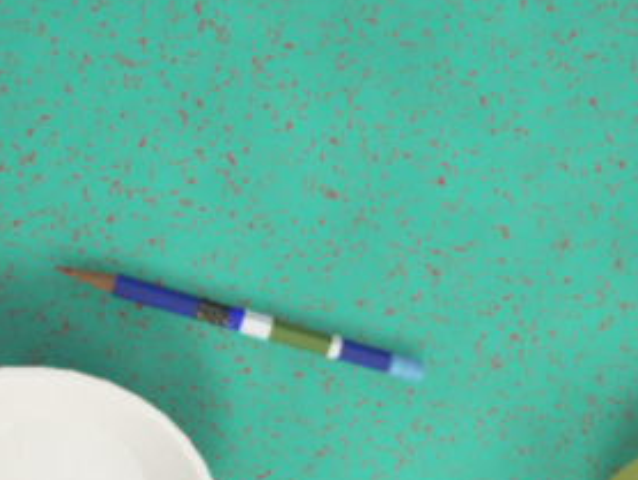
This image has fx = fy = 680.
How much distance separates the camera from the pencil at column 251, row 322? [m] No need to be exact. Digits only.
0.24
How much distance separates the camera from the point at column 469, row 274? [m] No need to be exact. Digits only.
0.26
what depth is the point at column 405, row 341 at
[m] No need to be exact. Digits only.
0.26
